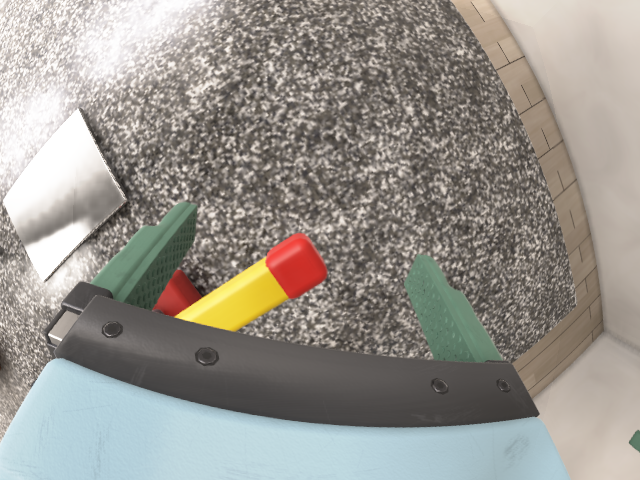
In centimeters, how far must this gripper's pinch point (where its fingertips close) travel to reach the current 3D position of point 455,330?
7.9

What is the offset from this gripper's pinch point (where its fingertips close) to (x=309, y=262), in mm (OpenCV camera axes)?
(-1, 11, 48)

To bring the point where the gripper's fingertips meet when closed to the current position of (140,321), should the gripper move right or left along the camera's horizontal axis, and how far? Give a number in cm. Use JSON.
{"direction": "left", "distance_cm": 3.1}

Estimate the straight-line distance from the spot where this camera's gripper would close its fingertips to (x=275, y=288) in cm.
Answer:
6.3

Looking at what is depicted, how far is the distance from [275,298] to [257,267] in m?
0.024

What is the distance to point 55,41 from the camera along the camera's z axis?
0.294 m

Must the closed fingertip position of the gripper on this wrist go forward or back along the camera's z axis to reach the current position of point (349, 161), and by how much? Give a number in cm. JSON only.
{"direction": "forward", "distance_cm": 21.9}

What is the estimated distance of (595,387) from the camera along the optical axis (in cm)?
128.2

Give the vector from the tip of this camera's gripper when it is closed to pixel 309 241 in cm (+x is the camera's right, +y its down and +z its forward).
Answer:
(-0.1, -0.3, 5.5)

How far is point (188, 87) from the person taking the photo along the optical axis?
1.105 ft

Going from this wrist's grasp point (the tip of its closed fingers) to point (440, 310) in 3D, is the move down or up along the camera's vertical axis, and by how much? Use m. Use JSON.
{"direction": "down", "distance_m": 0.026}

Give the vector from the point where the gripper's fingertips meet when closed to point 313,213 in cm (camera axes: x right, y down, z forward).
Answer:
(-0.2, -3.6, 22.8)

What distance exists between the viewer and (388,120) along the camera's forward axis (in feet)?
1.199

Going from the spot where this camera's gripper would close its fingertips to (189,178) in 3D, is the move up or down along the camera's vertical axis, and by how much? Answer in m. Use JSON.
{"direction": "up", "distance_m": 0.079}

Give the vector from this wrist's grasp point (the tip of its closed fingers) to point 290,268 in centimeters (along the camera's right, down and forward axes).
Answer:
(-1.3, 1.5, 4.8)

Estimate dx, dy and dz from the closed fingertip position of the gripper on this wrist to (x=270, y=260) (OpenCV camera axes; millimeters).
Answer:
(-26, 10, 48)

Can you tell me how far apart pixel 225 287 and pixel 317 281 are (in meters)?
0.064

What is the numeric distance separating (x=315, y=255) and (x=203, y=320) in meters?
0.090

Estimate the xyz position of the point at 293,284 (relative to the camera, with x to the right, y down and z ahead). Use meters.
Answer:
(-0.017, 0.029, 0.202)

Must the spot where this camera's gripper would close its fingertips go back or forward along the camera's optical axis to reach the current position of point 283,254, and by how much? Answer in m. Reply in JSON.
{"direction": "forward", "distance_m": 0.047}
